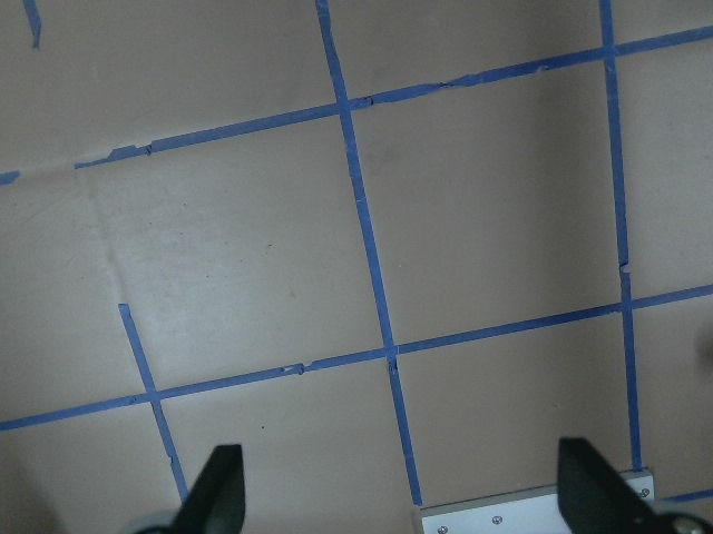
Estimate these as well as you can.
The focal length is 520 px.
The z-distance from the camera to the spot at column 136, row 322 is 512 mm.
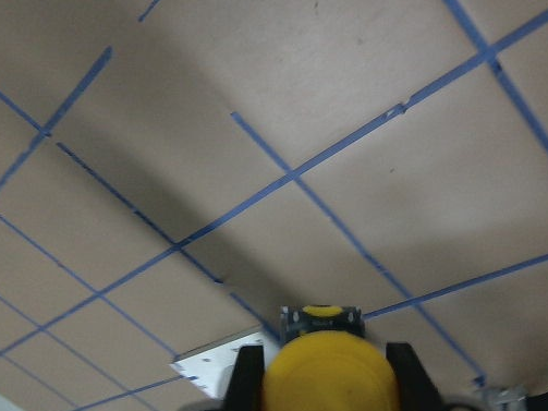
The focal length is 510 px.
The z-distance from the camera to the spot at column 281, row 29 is 483 mm.
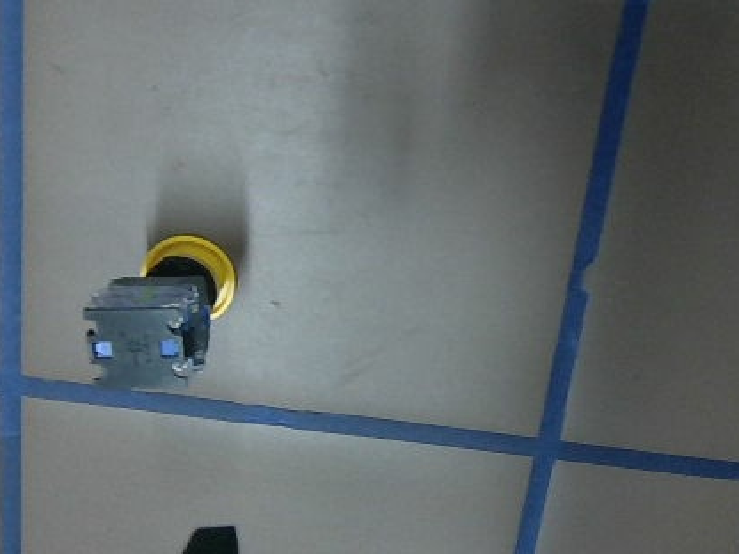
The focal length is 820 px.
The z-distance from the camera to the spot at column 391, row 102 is 333 mm.
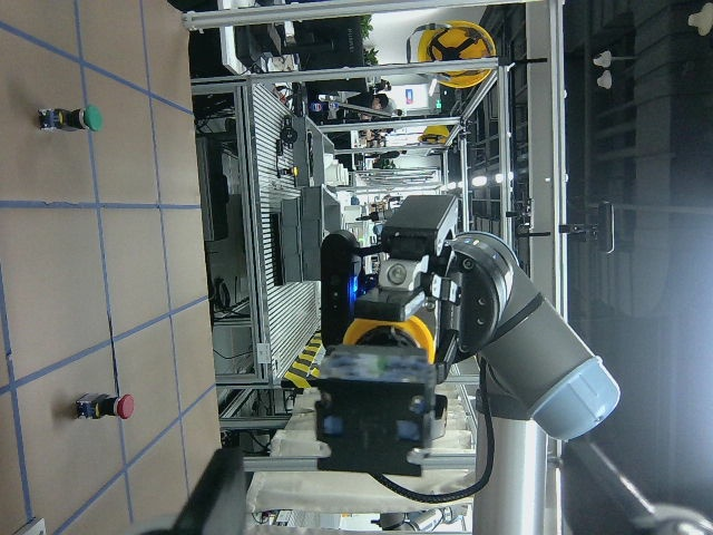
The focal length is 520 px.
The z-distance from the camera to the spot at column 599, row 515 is 121 mm.
